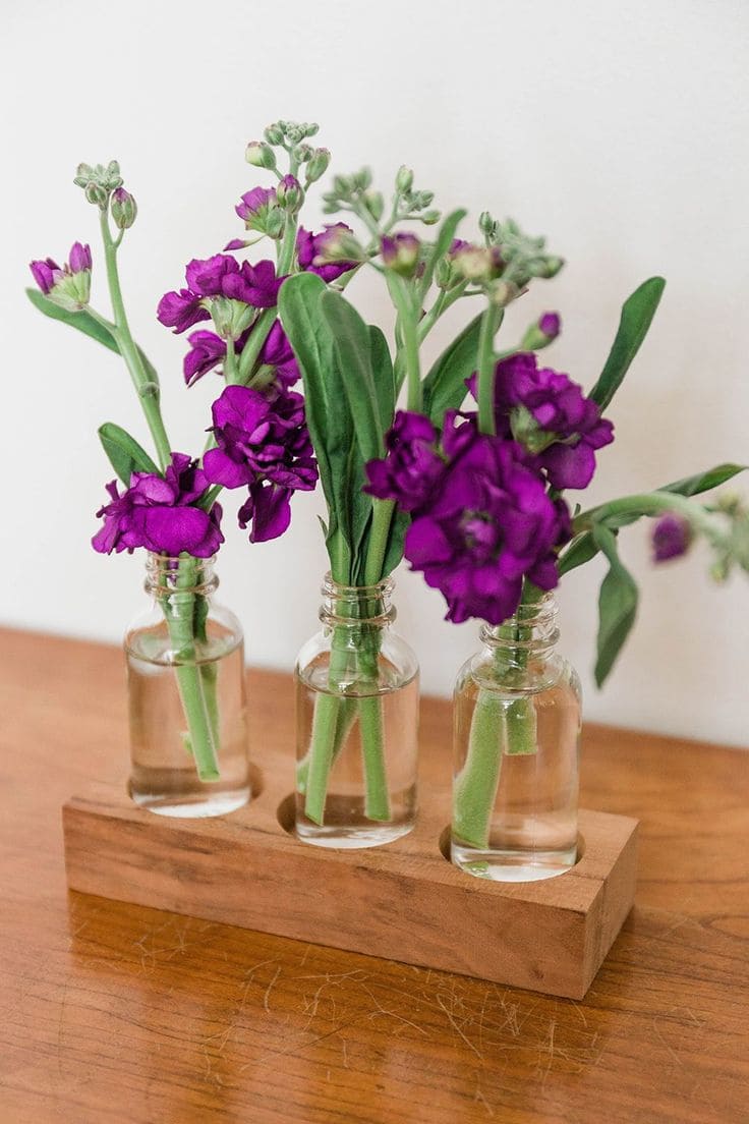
Measured end to end, the wooden block holder seen at (x=359, y=884) is approximately 7.3 in.
From one end to the other, the clear glass bottle seen at (x=516, y=753) is roughly 3.5 in.
The breadth of the purple stock flower seen at (x=487, y=530) is about 2.0 in.
From the image, the width of the clear glass bottle seen at (x=516, y=753) is estimated at 1.5 in.
